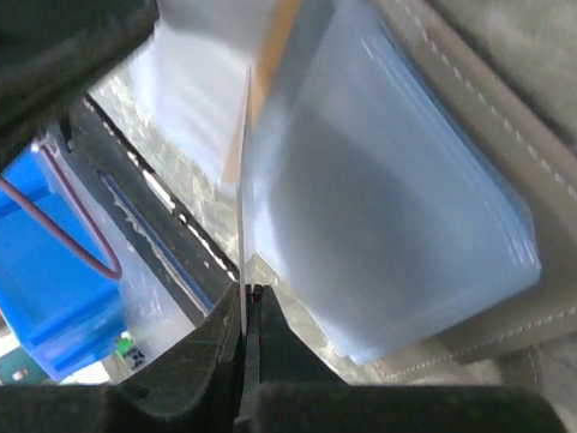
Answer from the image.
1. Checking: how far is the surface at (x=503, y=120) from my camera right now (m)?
0.09 m
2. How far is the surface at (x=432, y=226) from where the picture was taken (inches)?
5 in
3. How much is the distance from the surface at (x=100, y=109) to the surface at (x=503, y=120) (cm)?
26 cm
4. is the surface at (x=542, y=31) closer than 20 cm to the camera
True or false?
true
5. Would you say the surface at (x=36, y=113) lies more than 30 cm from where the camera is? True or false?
false
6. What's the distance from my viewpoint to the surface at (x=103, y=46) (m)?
0.13 m
